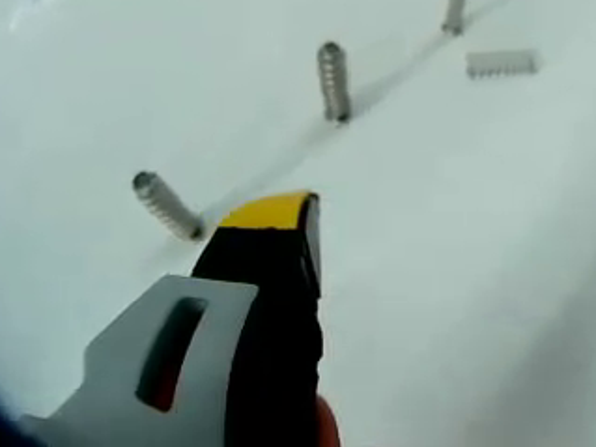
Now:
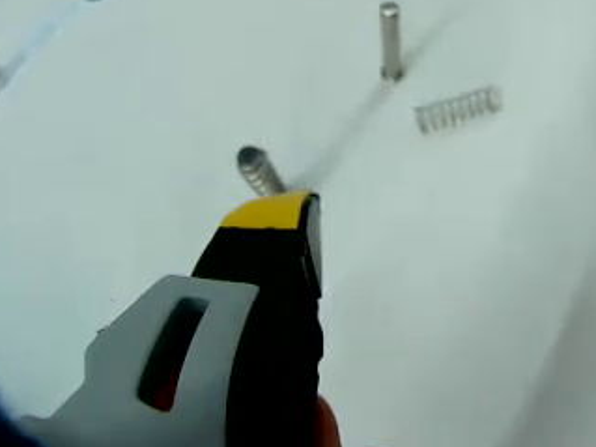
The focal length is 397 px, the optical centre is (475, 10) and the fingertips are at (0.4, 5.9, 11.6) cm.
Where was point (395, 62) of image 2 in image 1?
[456, 19]
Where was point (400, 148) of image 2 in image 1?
[449, 91]
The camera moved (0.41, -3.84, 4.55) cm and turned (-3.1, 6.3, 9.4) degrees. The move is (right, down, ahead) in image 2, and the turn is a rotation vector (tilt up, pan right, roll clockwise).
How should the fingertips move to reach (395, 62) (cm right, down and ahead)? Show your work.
Match in image 1: (456, 19)
Lens distortion: small
Without the rotation = (456, 19) rotated by (3.1, -6.3, -9.4) degrees = (412, 4)
Parallax in y = 4 - 62 = -58 px
Pixels from centre = 4 - 10 = -6 px
Depth = (focal length × move down - pixels from centre × move ahead) / parallax = (397 × (-3.84) - (-6) × 4.55) / (-58) = (-1524.48 - (-27.3)) / (-58) = -1497.18 / (-58) = 25.8 cm
Right of the camera = (x - centre x) × depth / focal length = (395 - 475) × 25.8 / 397 = -5.2 cm
Down from the camera = (y - centre y) × depth / focal length = (62 - 10) × 25.8 / 397 = 3.4 cm
From the fingertips = (right, down, depth) - fingertips = (-5.2, 3.4, 25.8) - (0.4, 5.9, 11.6) = (-5.6, -2.5, 14.2) cm
If I closed now, would that point be between the fingertips? no
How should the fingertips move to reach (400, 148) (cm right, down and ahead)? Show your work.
Match in image 1: (449, 91)
Lens distortion: too large to triangulate
Depth by eye ≈ 21.8 cm
Right of the camera ≈ -4.4 cm
Down from the camera ≈ 8.0 cm
From the fingertips = (right, down, depth) - fingertips = (-4.4, 8.0, 21.8) - (0.4, 5.9, 11.6) = (-4.8, 2.1, 10.2) cm
If I closed now, would that point be between the fingertips? no
